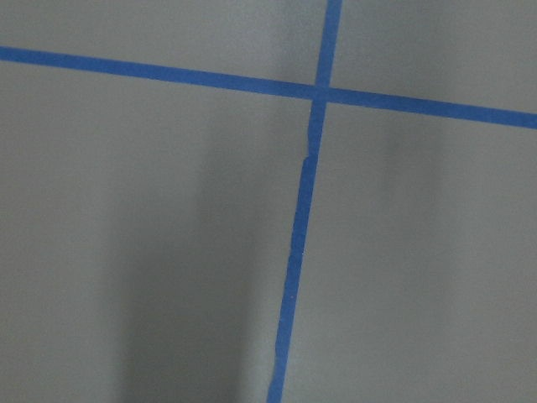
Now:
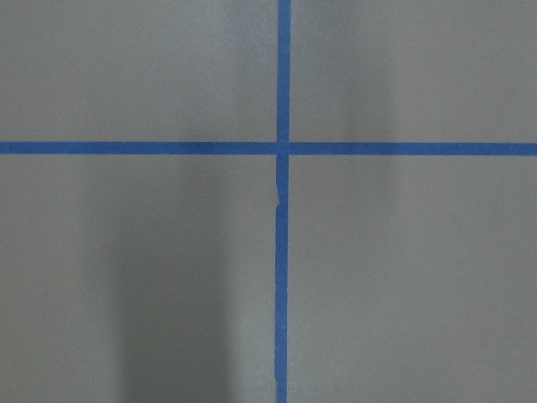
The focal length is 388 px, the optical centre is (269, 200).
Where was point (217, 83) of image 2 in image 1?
[257, 10]
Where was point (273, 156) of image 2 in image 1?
[309, 101]
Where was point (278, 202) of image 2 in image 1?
[308, 154]
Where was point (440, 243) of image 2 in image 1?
[485, 225]
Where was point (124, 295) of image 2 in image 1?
[124, 235]
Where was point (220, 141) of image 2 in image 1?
[251, 76]
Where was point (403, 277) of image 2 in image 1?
[437, 257]
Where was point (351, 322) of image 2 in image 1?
[371, 300]
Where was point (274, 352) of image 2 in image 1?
[280, 320]
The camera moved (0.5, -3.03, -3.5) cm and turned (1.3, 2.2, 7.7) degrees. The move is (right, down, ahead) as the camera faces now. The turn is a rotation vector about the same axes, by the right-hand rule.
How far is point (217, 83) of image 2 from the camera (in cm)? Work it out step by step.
Same point in image 1: (257, 10)
Lens distortion: small
Without the rotation = (257, 10) rotated by (-1.3, -2.2, -7.7) degrees = (218, 24)
Disparity in y = 24 - 83 = -59 px
Pixels from centre = 24 - 200 = -176 px
Depth = (focal length · move down - pixels from centre · move ahead) / disparity = (388 · (-3.03) - (-176) · (-3.5)) / (-59) = (-1175.64 - 616) / (-59) = -1791.64 / (-59) = 30.4 cm
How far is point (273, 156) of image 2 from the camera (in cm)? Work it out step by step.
Same point in image 1: (309, 101)
Lens distortion: small
Without the rotation = (309, 101) rotated by (-1.3, -2.2, -7.7) degrees = (281, 107)
Disparity in y = 107 - 156 = -49 px
Pixels from centre = 107 - 200 = -93 px
Depth = (focal length · move down - pixels from centre · move ahead) / disparity = (388 · (-3.03) - (-93) · (-3.5)) / (-49) = (-1175.64 - 325.5) / (-49) = -1501.14 / (-49) = 30.6 cm
